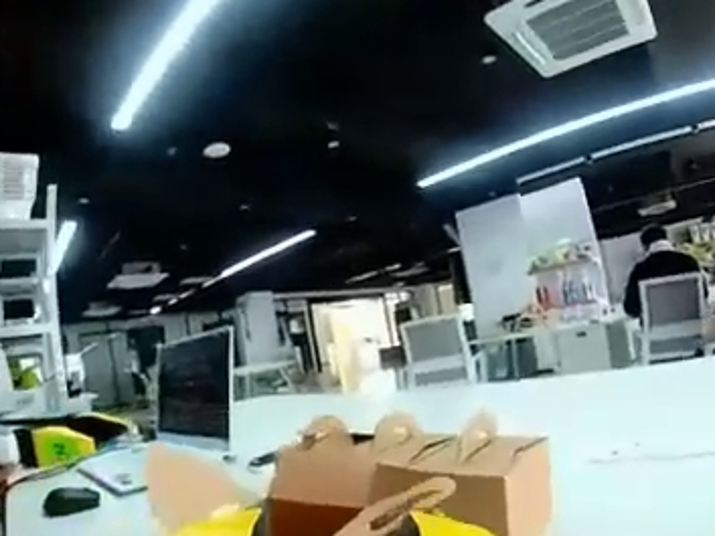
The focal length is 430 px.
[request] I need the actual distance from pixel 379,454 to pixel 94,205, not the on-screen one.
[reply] 4.20 m
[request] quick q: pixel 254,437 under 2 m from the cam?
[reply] yep
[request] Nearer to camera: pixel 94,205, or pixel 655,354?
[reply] pixel 655,354
